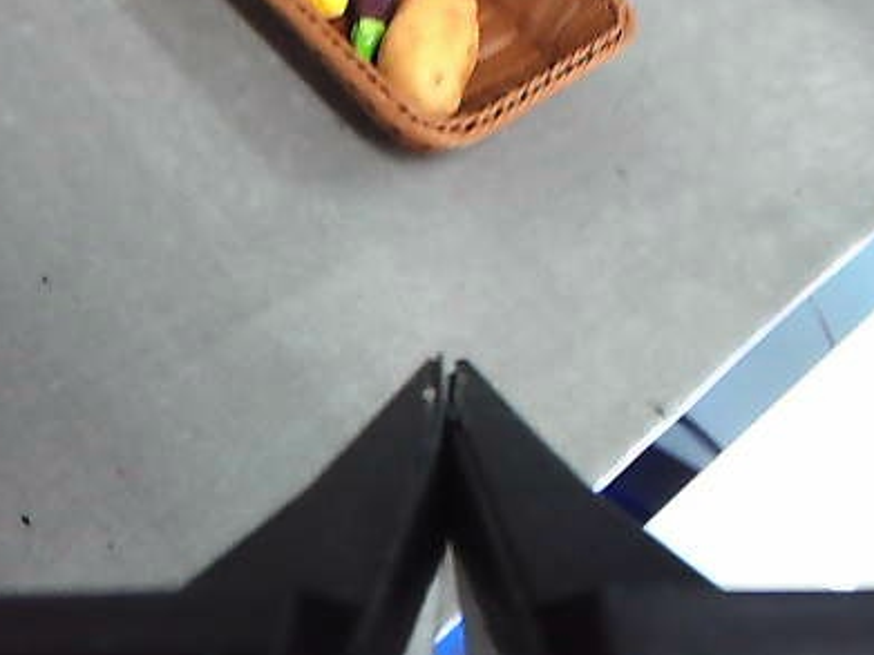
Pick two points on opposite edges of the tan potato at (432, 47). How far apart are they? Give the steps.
Real span ≈ 5.5 cm
Edge pixels: (388, 31), (474, 62)
Apparent span = sqrt((474 - 388)^2 + (62 - 31)^2) = 91 px
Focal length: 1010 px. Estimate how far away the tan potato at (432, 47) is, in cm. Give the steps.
Distance from the camera = focal length * real span / apparent span = 1010 * 5.5 / 91 = 61.0 cm
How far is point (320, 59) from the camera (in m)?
0.637
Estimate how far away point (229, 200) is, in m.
0.565
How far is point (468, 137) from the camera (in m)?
0.565
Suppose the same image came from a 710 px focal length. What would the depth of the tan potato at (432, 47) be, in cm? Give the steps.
Distance from the camera = focal length * real span / apparent span = 710 * 5.5 / 91 = 42.9 cm
